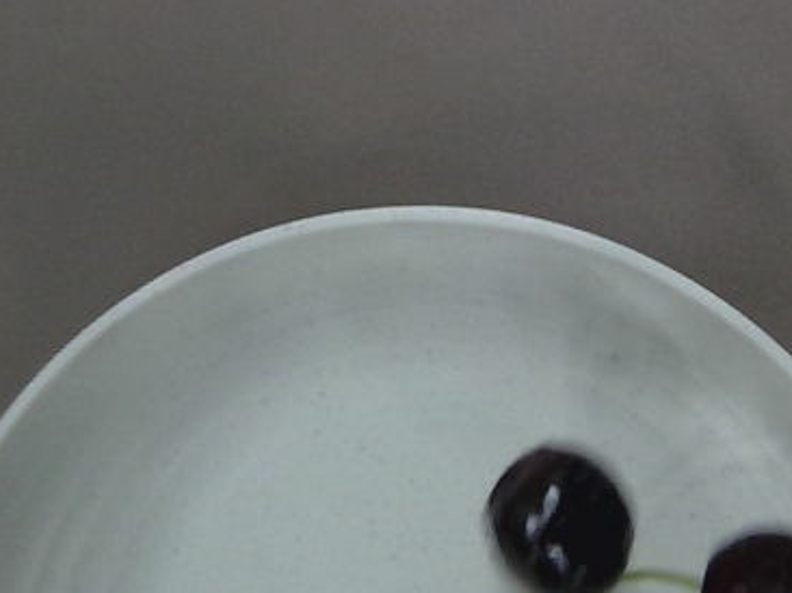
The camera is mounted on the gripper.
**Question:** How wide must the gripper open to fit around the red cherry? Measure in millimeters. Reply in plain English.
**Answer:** Around 30 mm, I'd say.

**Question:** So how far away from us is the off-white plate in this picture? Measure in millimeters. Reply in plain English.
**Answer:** I'd say 205 mm.

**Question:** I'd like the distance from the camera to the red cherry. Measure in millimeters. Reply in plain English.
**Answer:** Roughly 194 mm.

